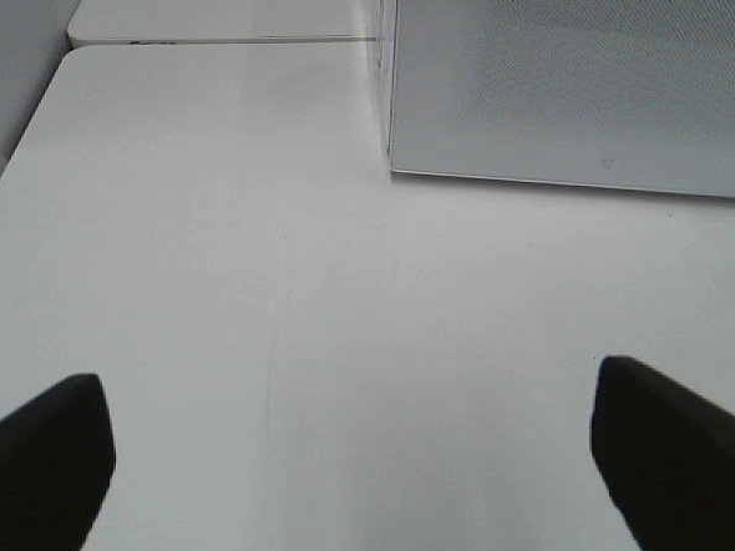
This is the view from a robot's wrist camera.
wrist-cam fingertip alignment to the microwave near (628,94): 21.8 centimeters to the right, 3.1 centimeters up
range to the microwave: 47.9 centimeters
